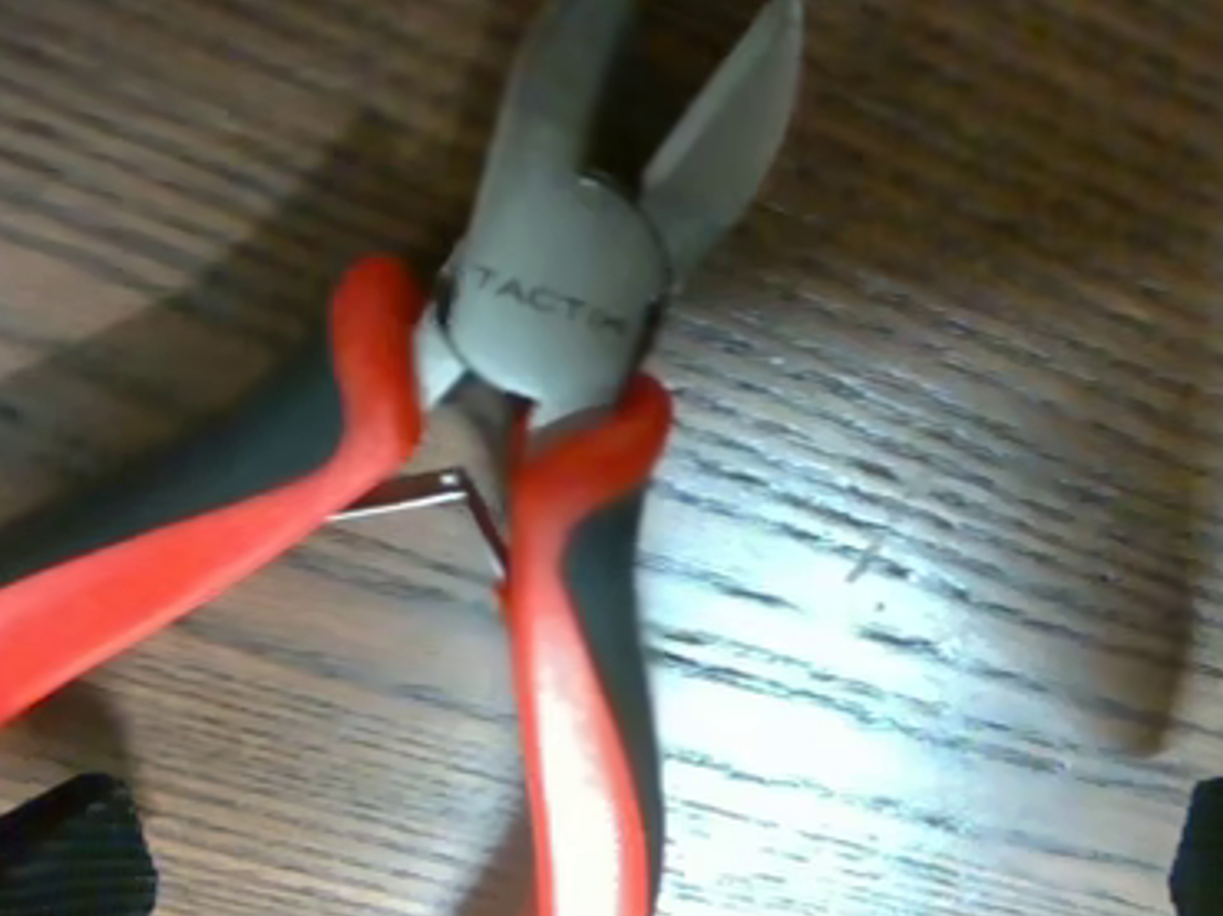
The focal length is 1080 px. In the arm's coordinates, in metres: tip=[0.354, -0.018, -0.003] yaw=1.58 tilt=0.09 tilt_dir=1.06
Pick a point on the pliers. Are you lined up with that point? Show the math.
Pliers: at (527, 329)
Where the gripper would land: (652, 833)
Gap right in the picture: about -0.008 m
Gap up in the picture: about 0.048 m
Picture right, in the arm's axes = (cos(yaw), sin(yaw)) = (cos(1.58), sin(1.58)) = (-0.009, 1.000)
Picture up, in the arm's axes = (-sin(yaw), cos(yaw)) = (-1.000, -0.009)
Move = gap right * picture right + gap up * picture up = -0.008 * (-0.009, 1.000) + 0.048 * (-1.000, -0.009) = (-0.048, -0.008) m
New position = tip + move = (0.354, -0.018) + (-0.048, -0.008) = (0.306, -0.026) m
Distance to move = sqrt((-0.048)^2 + (-0.008)^2) = 0.049 m
Lined up (within 0.02 m)? 0.049 >= 0.02, so no
